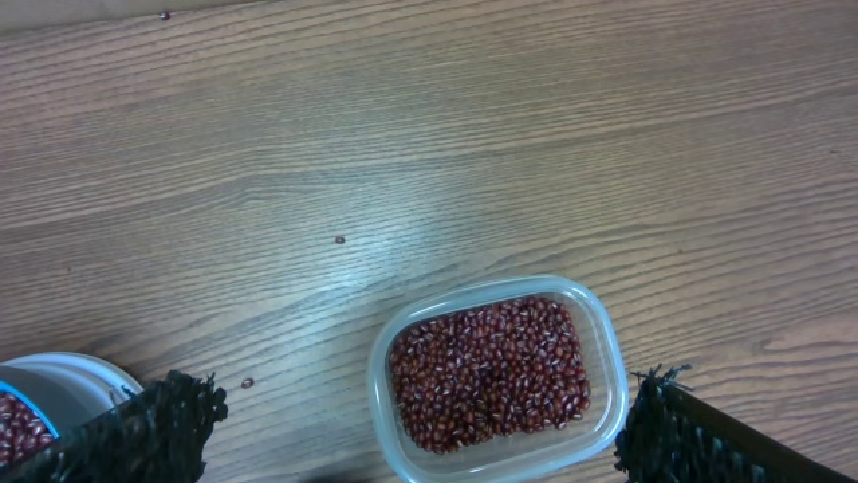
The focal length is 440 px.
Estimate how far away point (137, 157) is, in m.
0.336
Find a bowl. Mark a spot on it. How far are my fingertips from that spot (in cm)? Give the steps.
Where the fingertips would meet: pixel (424, 399), depth: about 9.5 cm
Bowl: pixel (514, 458), depth: about 27.3 cm
Forward = object depth - fingertip depth = 27.3 - 9.5 = 17.8 cm
Right of the fingertips: about 5.6 cm
Down from the fingertips: about 10.3 cm
Straight-line distance = sqrt(forward^2 + right^2 + down^2) = sqrt(17.8^2 + 5.6^2 + 10.3^2) = 21.3 cm
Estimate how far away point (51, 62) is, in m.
0.341
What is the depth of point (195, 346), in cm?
32.0
